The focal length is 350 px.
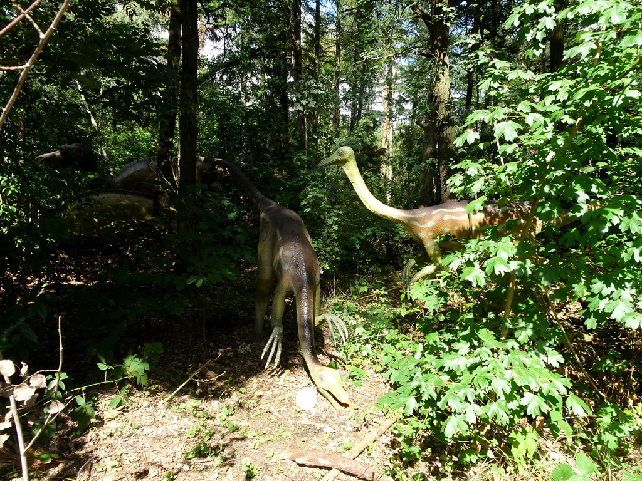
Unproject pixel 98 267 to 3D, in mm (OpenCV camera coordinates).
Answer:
(-3919, 480, 6195)

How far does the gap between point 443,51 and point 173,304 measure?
6164 millimetres

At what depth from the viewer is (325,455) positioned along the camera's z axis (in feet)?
9.50

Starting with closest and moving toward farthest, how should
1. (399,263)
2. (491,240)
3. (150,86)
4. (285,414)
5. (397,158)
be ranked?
(491,240), (285,414), (150,86), (399,263), (397,158)

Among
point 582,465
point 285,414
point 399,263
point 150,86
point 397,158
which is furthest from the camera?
point 397,158

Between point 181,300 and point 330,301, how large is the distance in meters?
2.70

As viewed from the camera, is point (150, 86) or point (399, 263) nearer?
point (150, 86)

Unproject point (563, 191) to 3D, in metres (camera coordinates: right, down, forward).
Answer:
(1.63, -0.33, 2.36)

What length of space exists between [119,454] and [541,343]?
3480 millimetres

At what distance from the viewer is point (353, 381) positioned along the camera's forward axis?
158 inches

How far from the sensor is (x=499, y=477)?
2.81 metres

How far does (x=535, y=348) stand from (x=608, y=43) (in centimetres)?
239

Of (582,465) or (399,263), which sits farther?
(399,263)

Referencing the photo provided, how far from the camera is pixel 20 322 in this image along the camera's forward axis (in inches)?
106

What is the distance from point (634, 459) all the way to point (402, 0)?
761cm

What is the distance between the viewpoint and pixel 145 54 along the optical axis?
403cm

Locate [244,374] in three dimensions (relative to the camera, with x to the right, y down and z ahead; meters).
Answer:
(-0.89, 1.57, 4.12)

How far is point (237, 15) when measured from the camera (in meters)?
12.6

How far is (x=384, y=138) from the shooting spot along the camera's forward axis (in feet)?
68.0

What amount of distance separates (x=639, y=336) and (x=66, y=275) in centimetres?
756

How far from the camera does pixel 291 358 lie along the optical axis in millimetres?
4488

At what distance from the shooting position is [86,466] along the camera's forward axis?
2.61 meters

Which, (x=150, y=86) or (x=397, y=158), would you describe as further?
(x=397, y=158)
